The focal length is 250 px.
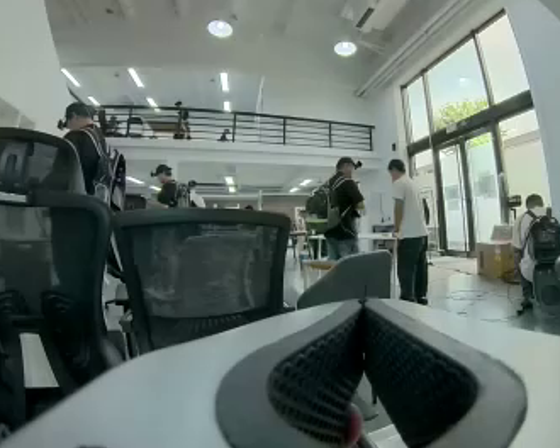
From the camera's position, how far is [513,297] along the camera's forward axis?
1884mm

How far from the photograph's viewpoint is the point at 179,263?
724mm

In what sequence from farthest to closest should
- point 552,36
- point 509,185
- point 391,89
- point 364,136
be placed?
point 364,136 → point 391,89 → point 509,185 → point 552,36

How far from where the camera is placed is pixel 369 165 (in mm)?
5806

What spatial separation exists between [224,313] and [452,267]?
12.629ft

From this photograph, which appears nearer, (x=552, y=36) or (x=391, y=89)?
(x=552, y=36)

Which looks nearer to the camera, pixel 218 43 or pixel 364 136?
pixel 218 43

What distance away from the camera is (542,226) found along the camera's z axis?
1.412m

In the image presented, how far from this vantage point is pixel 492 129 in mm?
3038

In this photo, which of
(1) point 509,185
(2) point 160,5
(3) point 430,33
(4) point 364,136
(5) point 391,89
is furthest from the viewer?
(4) point 364,136

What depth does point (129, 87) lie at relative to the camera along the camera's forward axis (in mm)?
5808

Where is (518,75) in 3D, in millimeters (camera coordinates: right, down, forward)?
(3540, -2213, 2371)

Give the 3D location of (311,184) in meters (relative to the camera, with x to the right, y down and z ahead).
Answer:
(0.796, -1.034, 6.646)

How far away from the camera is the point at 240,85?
6087 millimetres

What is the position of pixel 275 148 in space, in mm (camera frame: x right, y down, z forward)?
(-127, -1573, 5323)

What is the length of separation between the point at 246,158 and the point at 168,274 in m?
4.786

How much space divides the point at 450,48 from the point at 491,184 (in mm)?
2917

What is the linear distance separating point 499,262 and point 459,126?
2.668 m

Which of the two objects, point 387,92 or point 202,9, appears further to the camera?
point 387,92

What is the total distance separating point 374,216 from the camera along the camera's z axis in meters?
5.989

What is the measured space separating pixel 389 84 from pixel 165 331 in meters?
6.409

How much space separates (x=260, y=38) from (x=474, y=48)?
15.113 ft

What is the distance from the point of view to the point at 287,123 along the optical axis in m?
5.639
